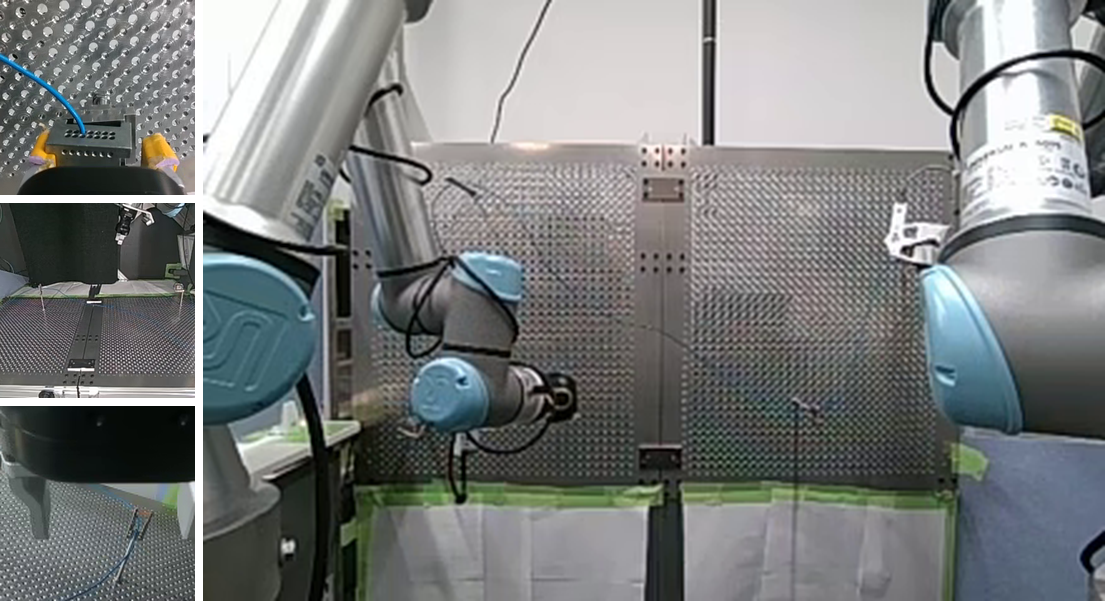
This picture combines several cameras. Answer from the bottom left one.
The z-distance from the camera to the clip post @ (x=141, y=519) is 28 in.
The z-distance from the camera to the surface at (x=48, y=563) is 30 in.
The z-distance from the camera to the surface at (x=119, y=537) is 35 in.
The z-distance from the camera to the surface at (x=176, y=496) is 44 in.
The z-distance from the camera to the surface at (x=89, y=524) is 36 in.
